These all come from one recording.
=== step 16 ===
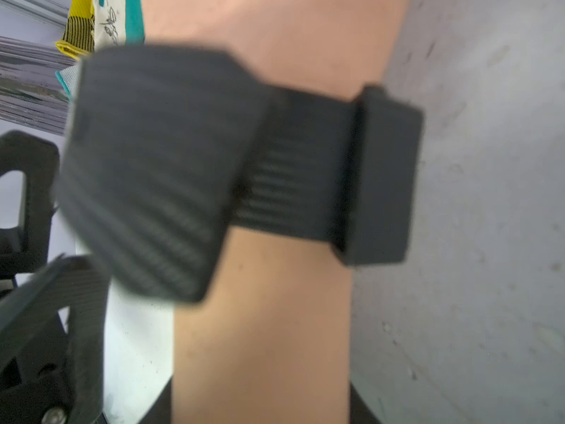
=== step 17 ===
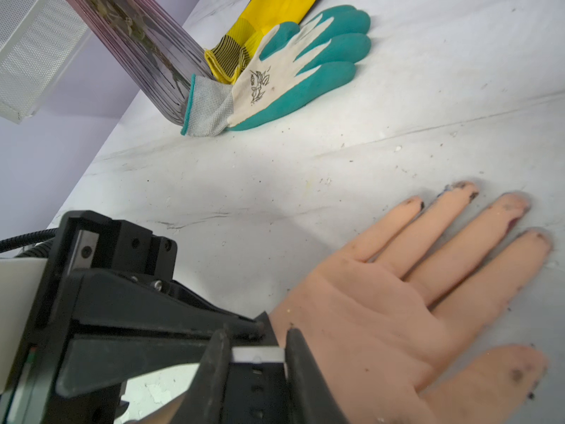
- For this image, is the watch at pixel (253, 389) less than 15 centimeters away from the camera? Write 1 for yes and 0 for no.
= 1
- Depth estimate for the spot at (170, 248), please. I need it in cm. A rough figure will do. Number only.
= 16
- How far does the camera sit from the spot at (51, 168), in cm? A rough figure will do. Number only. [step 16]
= 9
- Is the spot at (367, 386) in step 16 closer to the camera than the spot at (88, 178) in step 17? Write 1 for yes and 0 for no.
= 1
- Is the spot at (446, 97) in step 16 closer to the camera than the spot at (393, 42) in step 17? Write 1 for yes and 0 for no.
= 1
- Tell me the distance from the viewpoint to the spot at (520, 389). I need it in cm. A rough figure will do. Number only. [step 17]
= 12
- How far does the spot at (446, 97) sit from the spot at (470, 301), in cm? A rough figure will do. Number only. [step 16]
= 5
